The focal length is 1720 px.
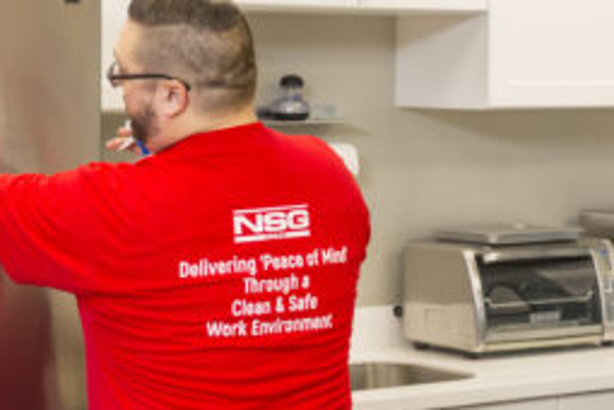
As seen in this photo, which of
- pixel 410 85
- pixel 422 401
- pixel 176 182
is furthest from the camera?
pixel 410 85

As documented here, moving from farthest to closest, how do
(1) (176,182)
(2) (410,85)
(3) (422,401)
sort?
(2) (410,85), (3) (422,401), (1) (176,182)

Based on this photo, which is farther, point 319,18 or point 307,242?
point 319,18

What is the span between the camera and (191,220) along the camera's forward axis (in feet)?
7.47

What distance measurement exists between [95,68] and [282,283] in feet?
2.20

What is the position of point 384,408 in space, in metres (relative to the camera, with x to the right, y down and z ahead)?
(0.16, 0.42, 3.56)

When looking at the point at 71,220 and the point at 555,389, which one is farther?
the point at 555,389

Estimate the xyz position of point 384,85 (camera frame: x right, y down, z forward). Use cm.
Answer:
(19, -30, 432)

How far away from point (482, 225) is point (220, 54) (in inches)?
89.8

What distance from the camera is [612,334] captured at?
4230mm

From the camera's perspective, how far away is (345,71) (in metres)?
4.24

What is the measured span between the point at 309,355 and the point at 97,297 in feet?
1.01

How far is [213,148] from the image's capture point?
2.32 m

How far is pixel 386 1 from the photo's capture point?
12.7ft

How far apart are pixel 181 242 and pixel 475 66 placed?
195 cm

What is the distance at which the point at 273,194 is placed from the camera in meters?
2.34

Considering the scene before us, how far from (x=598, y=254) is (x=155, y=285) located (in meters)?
2.15

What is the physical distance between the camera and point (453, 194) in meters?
4.47

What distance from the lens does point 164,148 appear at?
2373mm

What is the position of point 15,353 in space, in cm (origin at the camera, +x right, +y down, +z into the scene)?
(-47, 24, 278)

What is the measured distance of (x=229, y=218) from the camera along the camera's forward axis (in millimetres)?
2299

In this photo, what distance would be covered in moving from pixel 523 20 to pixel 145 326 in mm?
2027
